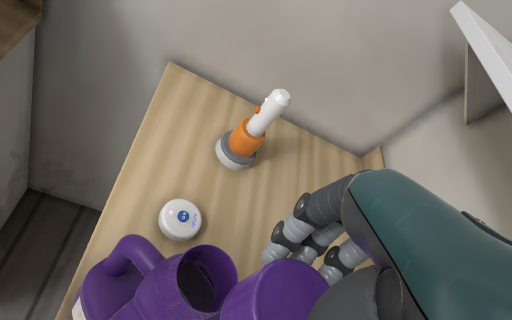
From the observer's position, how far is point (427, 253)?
0.082 meters

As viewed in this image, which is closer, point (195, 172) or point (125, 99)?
point (195, 172)

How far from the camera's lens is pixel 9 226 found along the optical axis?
1204mm

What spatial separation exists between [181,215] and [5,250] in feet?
3.300

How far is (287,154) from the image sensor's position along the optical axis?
2.678ft

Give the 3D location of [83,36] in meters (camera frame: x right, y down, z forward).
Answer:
(-0.399, -0.286, 0.757)

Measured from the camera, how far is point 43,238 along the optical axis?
1.239 m

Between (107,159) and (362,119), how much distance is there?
833 mm

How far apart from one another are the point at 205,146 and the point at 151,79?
279 millimetres

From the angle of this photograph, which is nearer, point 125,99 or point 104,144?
point 125,99

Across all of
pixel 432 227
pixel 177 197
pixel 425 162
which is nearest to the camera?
pixel 432 227

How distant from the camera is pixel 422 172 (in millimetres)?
783

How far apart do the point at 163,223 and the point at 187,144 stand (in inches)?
7.63

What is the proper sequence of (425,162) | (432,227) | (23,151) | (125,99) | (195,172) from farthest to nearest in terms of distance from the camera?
(23,151) → (125,99) → (425,162) → (195,172) → (432,227)

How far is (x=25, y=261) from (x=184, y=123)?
938 mm

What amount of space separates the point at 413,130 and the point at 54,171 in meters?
1.206

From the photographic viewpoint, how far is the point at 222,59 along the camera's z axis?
2.536 feet

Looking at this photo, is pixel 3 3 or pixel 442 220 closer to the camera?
pixel 442 220

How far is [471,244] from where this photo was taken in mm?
80

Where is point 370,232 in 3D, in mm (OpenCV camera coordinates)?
(37, 24, 107)

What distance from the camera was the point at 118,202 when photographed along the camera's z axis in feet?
1.748

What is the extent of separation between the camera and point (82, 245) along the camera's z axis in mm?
1295

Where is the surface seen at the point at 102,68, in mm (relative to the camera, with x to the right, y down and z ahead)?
(-386, -230, 823)
